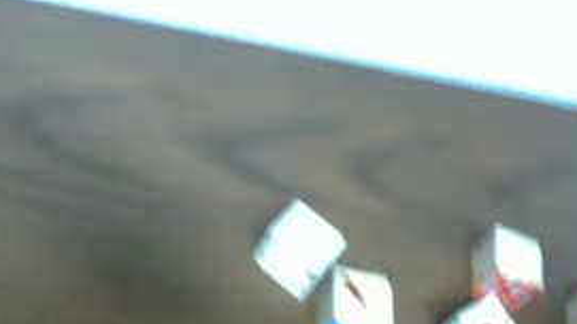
[INFO] the surface at column 537, row 301 depth (from camera): 41.8 cm
[INFO] the surface at column 241, row 220 depth (from camera): 38.4 cm
[INFO] the surface at column 239, row 244 depth (from camera): 37.4 cm
[INFO] the surface at column 448, row 184 depth (from camera): 45.7 cm
